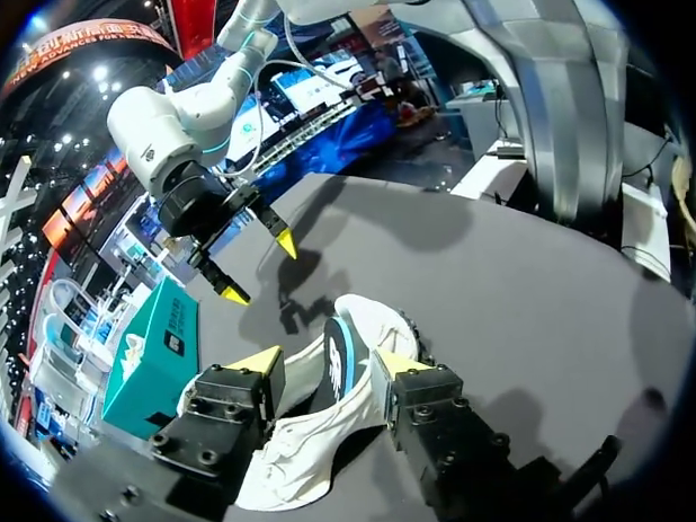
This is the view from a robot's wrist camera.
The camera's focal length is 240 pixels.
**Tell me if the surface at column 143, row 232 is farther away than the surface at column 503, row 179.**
yes

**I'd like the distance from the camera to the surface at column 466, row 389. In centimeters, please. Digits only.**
19

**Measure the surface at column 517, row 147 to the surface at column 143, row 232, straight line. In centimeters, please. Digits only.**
619

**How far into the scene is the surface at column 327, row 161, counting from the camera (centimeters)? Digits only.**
242

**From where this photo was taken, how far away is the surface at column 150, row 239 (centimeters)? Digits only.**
401

